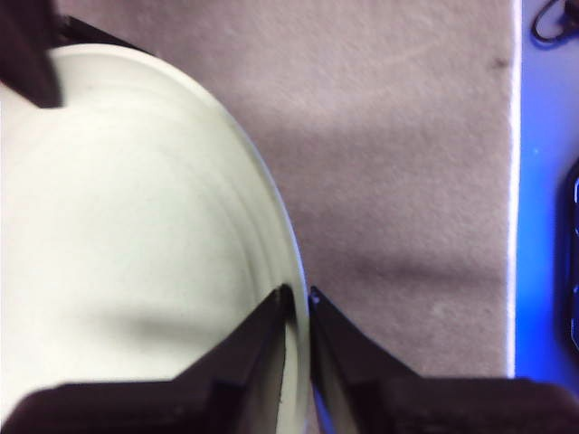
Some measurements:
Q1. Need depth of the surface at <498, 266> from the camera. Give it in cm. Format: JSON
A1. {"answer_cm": 22}

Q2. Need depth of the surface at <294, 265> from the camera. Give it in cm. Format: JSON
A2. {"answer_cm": 13}

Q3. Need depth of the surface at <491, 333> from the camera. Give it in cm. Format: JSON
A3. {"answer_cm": 22}

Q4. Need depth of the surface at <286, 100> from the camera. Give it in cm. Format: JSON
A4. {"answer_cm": 29}

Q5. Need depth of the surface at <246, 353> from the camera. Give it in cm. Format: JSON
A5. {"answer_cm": 9}

